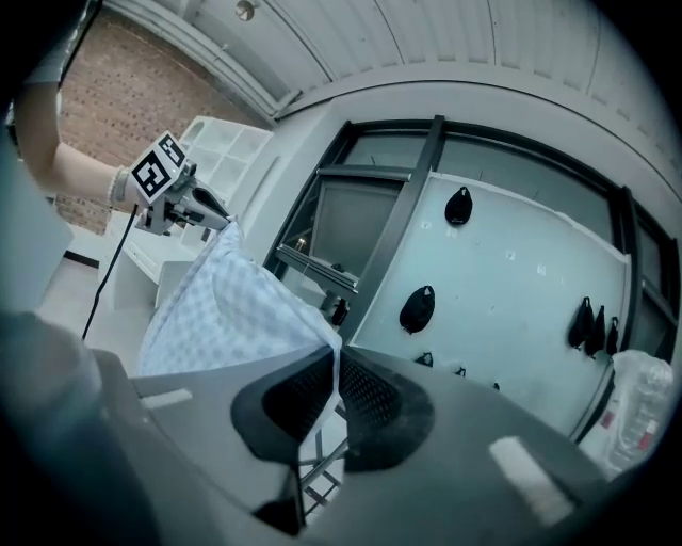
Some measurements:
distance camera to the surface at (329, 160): 1.39 metres
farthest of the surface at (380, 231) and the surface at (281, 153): the surface at (281, 153)
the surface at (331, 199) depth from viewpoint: 1.37 metres
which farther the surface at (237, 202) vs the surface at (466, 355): the surface at (237, 202)
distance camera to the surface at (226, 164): 1.05 metres
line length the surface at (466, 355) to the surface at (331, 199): 1.44 metres
